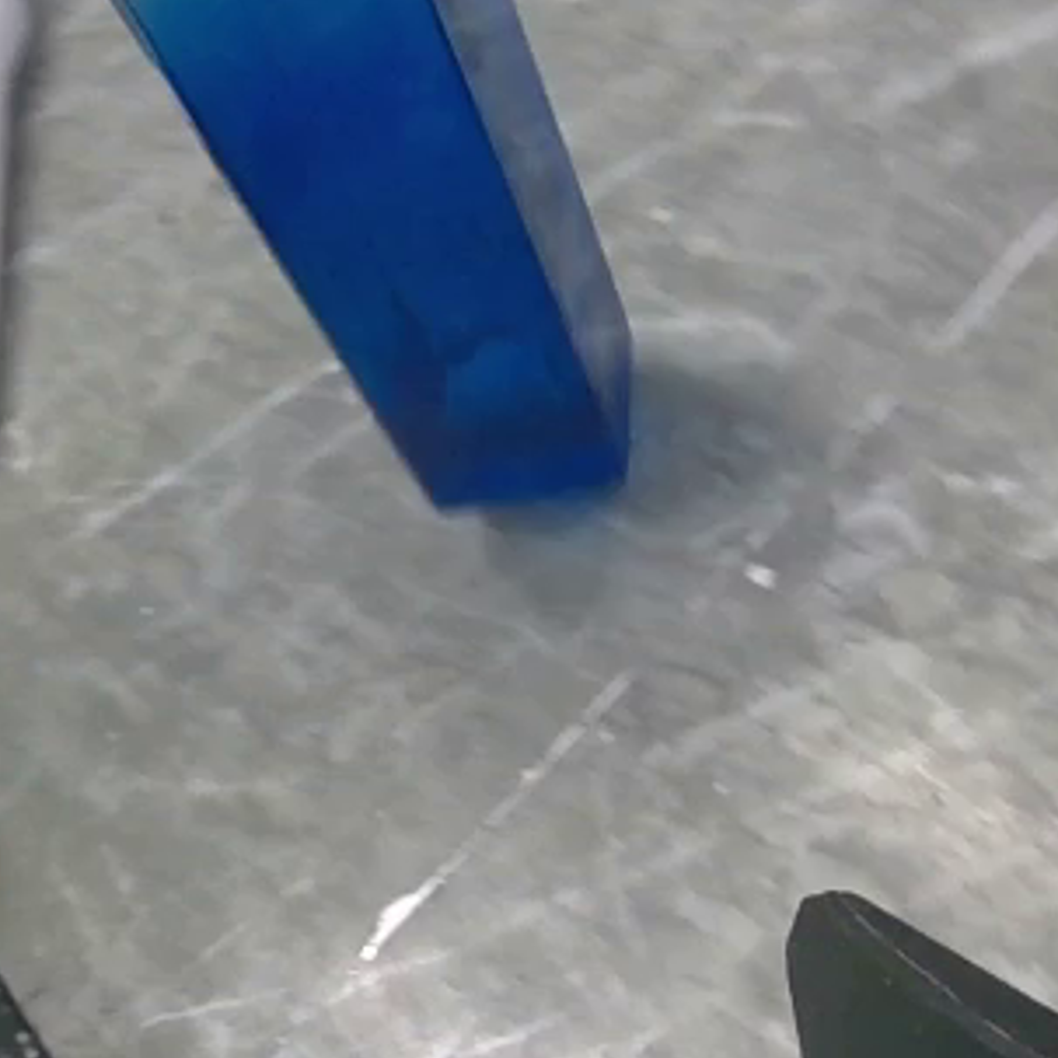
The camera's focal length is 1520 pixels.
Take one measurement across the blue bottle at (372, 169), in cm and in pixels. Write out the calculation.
Actual size ≈ 7.1 cm
Edges: (266, 236), (535, 67)
Size in pixels = √((535 − 266)² + (236 − 67)²) = 318 px
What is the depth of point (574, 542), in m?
0.448
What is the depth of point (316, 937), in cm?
44.9
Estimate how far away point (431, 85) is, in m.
0.296
